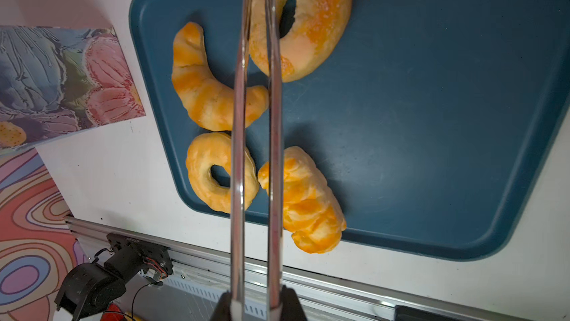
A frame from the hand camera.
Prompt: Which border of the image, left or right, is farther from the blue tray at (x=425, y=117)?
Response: left

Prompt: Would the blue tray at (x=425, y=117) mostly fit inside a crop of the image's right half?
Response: yes

